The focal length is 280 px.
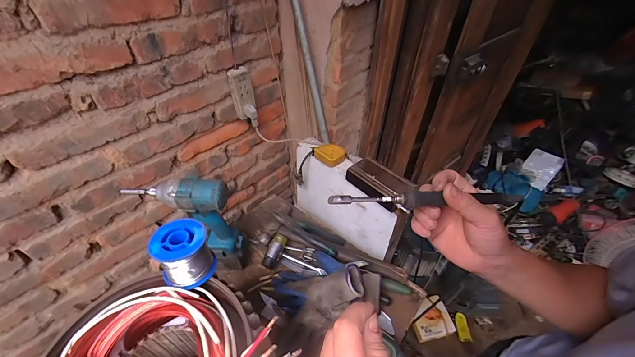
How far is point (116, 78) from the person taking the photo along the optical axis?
54.9 centimetres

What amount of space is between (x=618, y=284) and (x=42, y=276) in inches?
39.06

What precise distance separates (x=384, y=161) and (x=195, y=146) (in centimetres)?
67.4

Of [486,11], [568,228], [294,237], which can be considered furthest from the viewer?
[568,228]

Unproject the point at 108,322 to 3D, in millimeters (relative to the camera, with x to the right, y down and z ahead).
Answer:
(-232, 160, 310)

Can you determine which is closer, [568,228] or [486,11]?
[486,11]

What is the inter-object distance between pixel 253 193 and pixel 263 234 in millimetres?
372

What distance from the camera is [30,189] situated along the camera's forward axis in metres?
0.530

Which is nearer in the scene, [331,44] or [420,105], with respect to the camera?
[331,44]

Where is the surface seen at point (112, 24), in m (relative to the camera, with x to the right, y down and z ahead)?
(-0.371, -0.280, 0.505)

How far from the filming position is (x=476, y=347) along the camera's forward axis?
1.225 metres

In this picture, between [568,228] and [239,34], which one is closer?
[239,34]

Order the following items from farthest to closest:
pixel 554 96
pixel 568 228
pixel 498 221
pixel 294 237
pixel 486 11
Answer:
pixel 554 96 → pixel 568 228 → pixel 486 11 → pixel 294 237 → pixel 498 221

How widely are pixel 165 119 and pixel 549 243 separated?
1.901m

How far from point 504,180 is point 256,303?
1.533 meters

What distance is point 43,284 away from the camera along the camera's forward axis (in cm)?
63.4

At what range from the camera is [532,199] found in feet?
4.938

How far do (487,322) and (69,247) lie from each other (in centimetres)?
157.1

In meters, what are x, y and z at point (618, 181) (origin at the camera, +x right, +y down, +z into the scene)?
(1.665, 0.016, 1.545)

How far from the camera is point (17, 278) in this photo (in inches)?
23.10

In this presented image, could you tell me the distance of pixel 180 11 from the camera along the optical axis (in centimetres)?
57.2

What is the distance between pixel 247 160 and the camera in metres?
0.923

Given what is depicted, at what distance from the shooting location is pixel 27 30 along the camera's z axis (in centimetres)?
43.7
